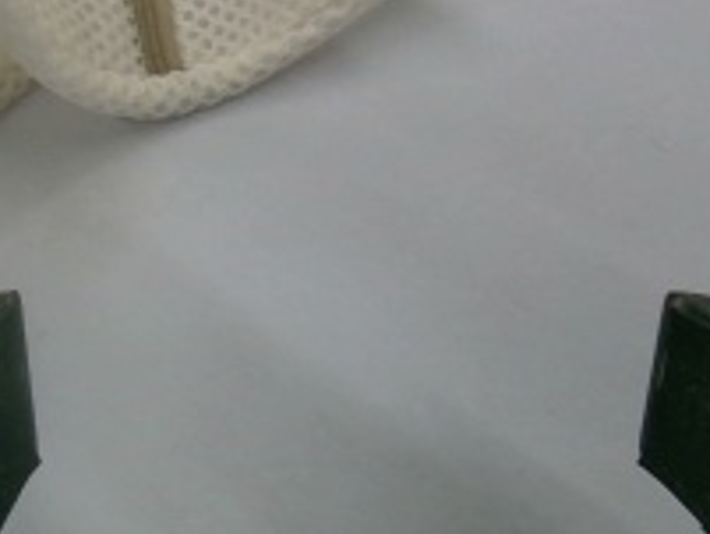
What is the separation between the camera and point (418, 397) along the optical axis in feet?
0.46

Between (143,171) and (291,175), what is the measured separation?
3.3 centimetres

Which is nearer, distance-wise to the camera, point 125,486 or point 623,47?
point 125,486

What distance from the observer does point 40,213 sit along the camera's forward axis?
16.4cm

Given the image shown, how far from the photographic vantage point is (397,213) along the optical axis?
0.533 ft

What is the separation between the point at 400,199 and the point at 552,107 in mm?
42

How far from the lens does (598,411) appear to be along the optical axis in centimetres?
13.8

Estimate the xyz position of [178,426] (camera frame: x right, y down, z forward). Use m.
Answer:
(-0.033, 0.029, 0.138)

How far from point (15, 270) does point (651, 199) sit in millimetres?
133

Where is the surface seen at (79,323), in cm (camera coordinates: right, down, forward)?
(-5.5, 1.1, 15.0)

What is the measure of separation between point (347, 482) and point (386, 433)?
0.45 inches

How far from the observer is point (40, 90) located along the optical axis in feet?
0.60

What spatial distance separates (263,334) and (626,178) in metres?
0.08

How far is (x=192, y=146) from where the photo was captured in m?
0.17

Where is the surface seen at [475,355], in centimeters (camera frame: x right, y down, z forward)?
(2.2, 1.7, 14.5)

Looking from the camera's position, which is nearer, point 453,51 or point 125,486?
point 125,486

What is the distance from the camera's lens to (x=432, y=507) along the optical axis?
131 millimetres

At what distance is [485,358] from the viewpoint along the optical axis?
0.14m

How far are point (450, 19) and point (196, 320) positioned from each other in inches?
3.89

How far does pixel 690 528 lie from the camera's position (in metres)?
0.13
